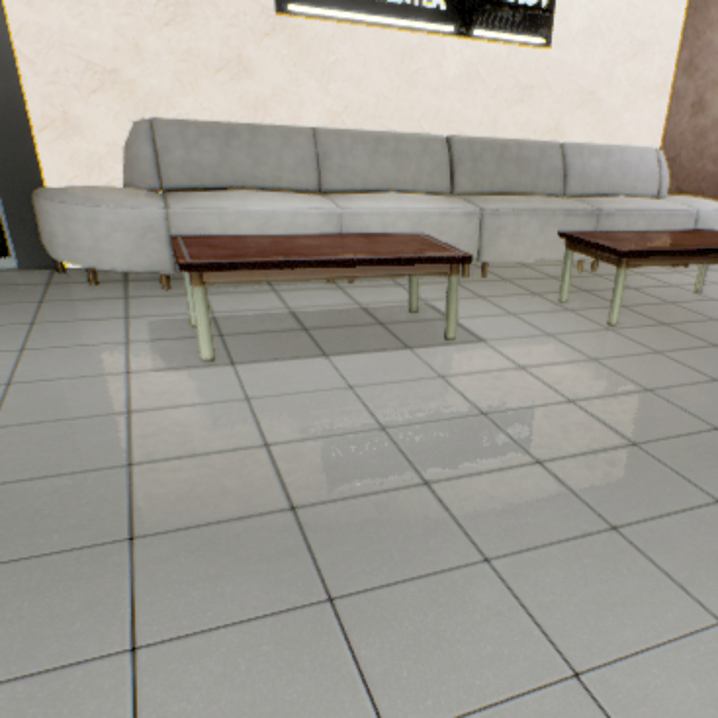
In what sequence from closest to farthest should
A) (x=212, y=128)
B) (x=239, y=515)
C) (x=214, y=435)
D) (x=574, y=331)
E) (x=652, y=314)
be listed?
(x=239, y=515) < (x=214, y=435) < (x=574, y=331) < (x=652, y=314) < (x=212, y=128)

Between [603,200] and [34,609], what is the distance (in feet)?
19.0

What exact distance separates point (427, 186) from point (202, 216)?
80.8 inches

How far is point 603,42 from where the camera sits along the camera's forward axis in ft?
20.3

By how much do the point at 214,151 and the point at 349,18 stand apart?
5.02 ft

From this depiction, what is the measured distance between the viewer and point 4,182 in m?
5.27

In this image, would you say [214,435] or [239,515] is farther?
[214,435]

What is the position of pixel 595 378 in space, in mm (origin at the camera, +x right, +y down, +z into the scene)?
(1324, 113, 3336)

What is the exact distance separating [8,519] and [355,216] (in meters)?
3.52

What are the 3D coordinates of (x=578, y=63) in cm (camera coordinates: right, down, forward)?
(214, -279, 619)

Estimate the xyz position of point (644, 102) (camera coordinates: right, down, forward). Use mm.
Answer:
(2991, -2626, 6509)

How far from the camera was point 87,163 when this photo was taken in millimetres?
5390

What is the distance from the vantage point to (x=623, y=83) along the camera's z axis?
20.9ft

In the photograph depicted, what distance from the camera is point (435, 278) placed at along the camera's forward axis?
5.55 m

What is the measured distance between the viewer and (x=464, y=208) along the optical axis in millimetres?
5373

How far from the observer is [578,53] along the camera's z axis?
242 inches

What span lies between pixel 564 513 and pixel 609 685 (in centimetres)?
77

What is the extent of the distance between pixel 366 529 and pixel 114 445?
1.17 meters

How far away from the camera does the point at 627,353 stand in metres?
3.74

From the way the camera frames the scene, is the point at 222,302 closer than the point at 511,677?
No

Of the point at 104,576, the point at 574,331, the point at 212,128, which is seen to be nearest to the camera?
the point at 104,576

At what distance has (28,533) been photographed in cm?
211

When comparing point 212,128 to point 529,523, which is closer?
point 529,523
